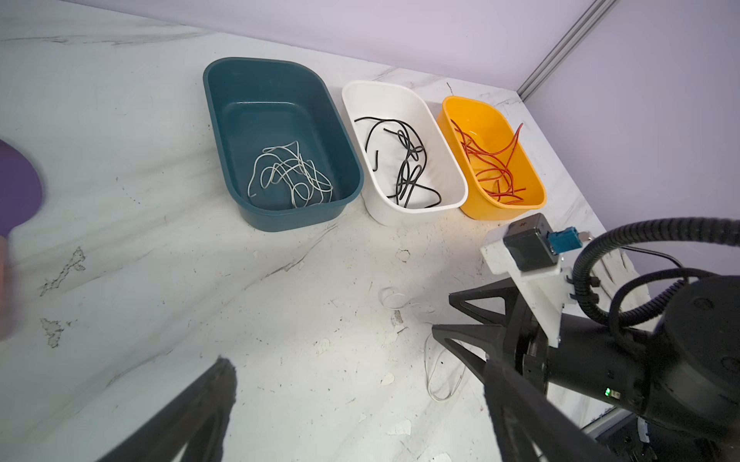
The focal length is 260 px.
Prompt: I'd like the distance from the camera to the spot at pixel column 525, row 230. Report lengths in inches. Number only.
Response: 7.4

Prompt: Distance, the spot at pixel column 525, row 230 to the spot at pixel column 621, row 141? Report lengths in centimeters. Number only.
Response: 69.8

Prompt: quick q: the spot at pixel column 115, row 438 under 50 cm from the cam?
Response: yep

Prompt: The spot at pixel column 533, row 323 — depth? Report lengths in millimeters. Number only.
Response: 220

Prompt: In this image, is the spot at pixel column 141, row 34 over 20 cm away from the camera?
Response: yep

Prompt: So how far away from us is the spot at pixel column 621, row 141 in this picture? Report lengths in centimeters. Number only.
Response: 62.7

